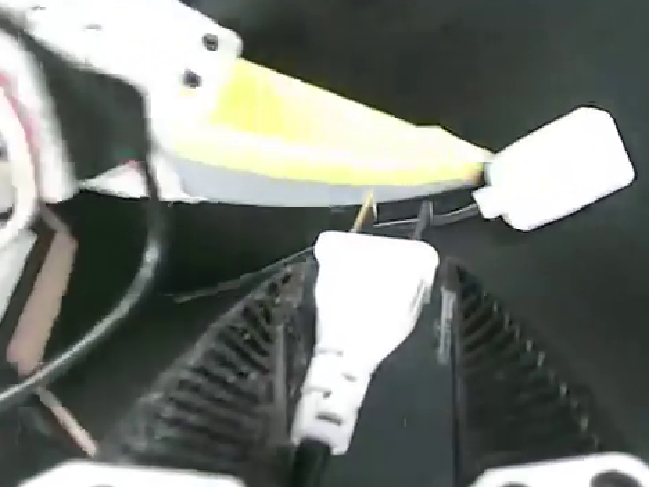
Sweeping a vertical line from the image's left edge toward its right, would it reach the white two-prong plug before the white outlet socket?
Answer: yes
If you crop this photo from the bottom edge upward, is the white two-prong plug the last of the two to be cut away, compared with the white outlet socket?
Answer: no
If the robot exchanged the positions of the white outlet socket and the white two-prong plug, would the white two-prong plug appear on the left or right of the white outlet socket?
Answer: right
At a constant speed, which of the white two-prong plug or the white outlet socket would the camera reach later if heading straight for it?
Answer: the white outlet socket
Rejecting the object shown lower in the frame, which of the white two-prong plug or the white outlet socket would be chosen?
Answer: the white outlet socket
